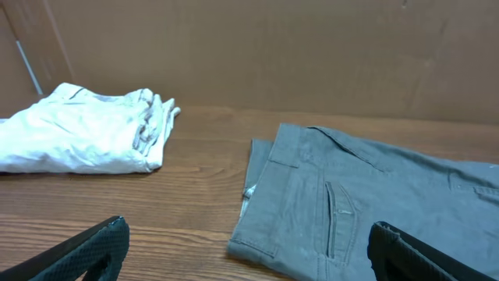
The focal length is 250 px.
L/R of the grey cloth at column 333, row 182 w.r.t. gripper = Right.
the grey cloth at column 333, row 182 depth along approach from fingertips = 236 millimetres.
